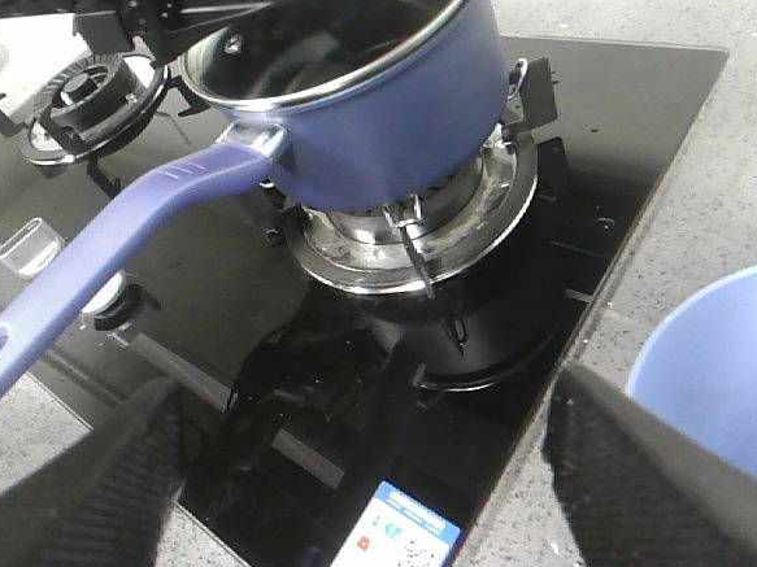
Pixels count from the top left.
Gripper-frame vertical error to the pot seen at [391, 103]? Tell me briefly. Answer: Go 1.2 inches up.
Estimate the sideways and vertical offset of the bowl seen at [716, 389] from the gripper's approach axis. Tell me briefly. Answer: Go 5.7 inches right and 3.1 inches down.
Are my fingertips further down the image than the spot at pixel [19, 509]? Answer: No.
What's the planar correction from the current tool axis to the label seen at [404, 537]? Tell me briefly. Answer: You'd move 0.7 inches right and 6.2 inches down.
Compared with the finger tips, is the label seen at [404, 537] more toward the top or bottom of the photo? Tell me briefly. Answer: The label seen at [404, 537] is closer to the bottom edge than the finger tips.
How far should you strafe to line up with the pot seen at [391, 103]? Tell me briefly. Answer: Close to 0.5 inches right.
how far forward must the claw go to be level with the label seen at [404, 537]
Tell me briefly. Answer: 5.1 inches.
